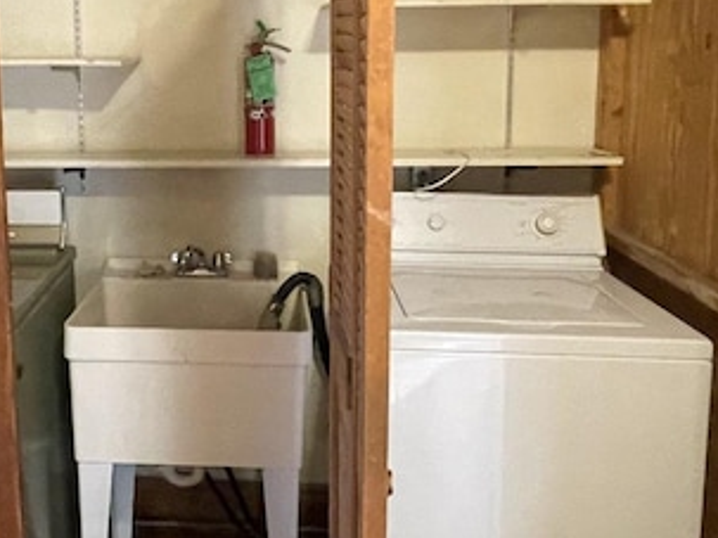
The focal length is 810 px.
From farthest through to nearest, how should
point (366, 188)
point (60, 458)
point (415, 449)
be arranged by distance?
point (60, 458) → point (415, 449) → point (366, 188)

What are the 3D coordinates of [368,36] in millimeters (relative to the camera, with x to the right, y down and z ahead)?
(11, -282, 977)

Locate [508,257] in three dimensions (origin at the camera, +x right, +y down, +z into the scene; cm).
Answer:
(37, -4, 217)

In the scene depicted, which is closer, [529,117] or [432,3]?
[432,3]

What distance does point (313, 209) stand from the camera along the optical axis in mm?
2345

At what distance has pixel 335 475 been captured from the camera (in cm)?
161

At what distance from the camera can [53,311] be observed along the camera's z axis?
6.39 ft

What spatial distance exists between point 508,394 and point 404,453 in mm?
233

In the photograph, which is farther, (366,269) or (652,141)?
(652,141)

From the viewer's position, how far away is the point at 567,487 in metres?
1.74

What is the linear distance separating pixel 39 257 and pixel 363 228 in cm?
132

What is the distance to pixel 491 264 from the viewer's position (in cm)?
217

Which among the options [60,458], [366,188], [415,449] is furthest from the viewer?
[60,458]

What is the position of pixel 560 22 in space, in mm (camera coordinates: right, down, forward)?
(539, -676, 2274)

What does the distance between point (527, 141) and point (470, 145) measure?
156mm

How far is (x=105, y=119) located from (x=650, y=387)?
1504mm

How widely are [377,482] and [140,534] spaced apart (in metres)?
1.60

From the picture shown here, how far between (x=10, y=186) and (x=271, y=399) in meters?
1.01

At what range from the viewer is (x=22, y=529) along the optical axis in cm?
158

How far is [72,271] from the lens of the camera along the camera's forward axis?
2138 millimetres

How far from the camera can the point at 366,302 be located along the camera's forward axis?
1.10 metres

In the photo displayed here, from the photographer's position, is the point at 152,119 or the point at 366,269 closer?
the point at 366,269

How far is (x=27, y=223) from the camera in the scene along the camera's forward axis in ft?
6.96
